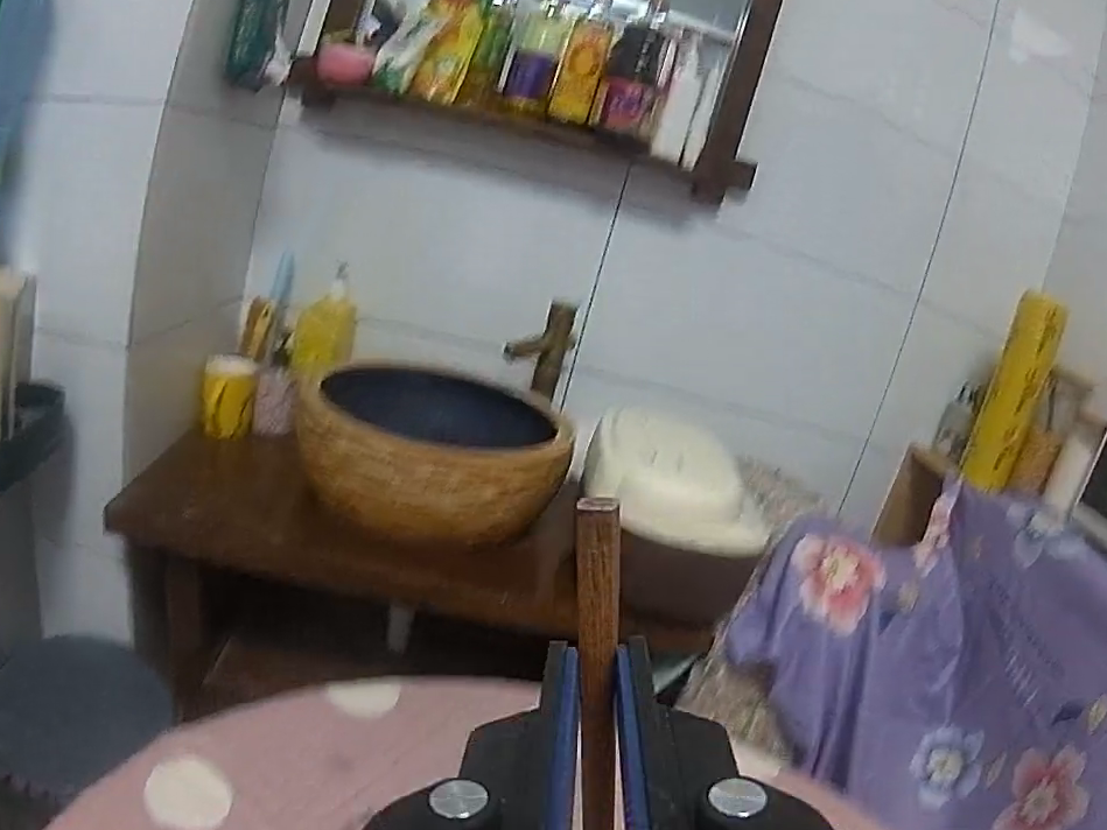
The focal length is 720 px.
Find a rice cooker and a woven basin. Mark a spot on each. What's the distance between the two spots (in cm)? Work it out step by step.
Rice cooker: pixel (696, 534), depth ≈ 80.0 cm
Woven basin: pixel (424, 456), depth ≈ 79.0 cm
Difference in the image plane ≈ 31.9 cm
Depth difference = 80.0 − 79.0 = 1.0 cm
Total distance = √(difference in the image plane² + depth difference²) = √(31.9² + 1.0²) = 31.9 cm
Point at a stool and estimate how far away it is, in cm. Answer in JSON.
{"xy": [68, 708], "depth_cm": 70.8}
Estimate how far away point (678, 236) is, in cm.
115.1
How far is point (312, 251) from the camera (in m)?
1.082
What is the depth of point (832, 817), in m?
0.597
